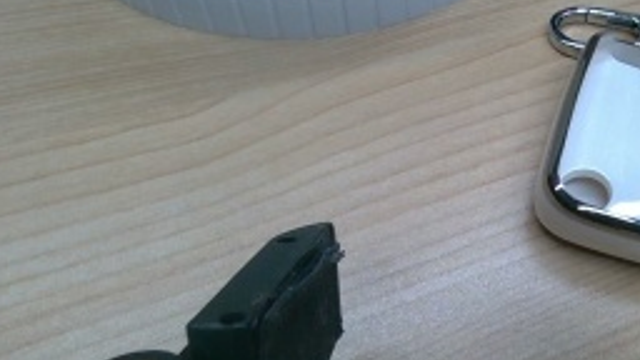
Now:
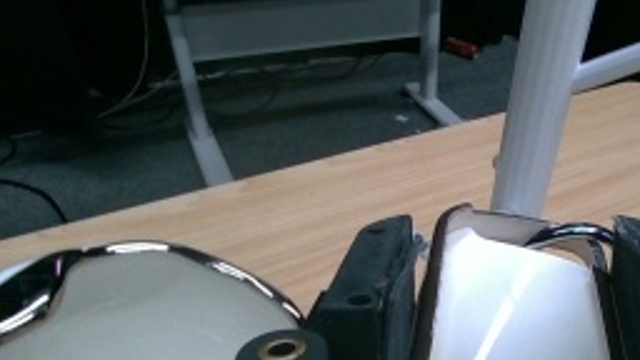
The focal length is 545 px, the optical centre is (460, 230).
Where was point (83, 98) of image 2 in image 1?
out of view
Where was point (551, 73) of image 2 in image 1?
out of view
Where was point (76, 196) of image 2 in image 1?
out of view
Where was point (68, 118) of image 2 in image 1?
out of view
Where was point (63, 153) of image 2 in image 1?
out of view
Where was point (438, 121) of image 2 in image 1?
out of view
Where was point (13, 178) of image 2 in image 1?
out of view
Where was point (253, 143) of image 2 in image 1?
out of view
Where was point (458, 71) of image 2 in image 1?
out of view
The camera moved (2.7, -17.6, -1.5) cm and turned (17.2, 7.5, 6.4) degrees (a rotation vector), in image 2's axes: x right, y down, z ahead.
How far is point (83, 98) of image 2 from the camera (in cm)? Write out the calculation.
Match in image 1: out of view, so can't triangulate
Depth: about 137.2 cm
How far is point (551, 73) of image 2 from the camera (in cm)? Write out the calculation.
Match in image 1: out of view, so can't triangulate
Depth: about 16.4 cm
